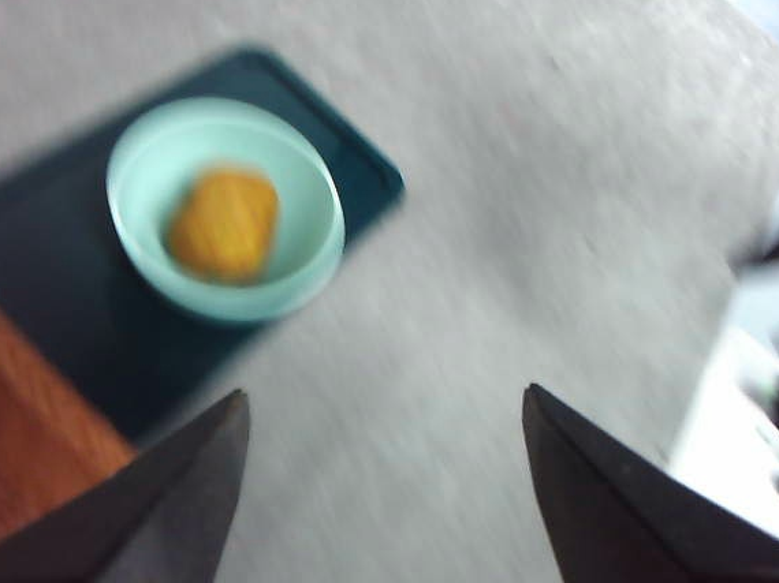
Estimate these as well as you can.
With x growing to the right, is centre_x minus the golden oval fruit's x less than zero?
[A] yes
[B] no
Answer: B
If the golden oval fruit were moved to the opposite side of the gripper, would it then be to the right of the gripper from the camera's view?
[A] yes
[B] no
Answer: A
